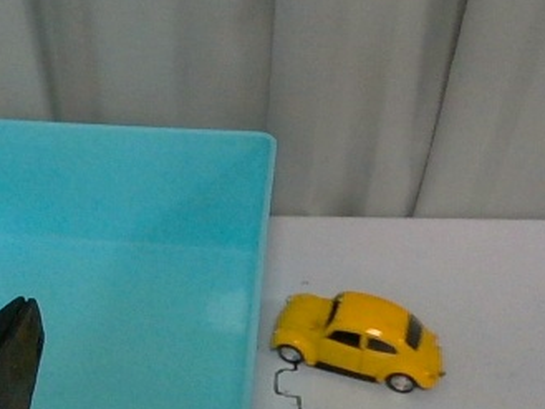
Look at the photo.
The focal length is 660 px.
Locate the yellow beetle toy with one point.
(358, 340)
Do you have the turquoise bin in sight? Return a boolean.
true
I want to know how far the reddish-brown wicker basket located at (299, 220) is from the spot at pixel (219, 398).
not in frame
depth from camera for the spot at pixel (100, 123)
~498 millimetres
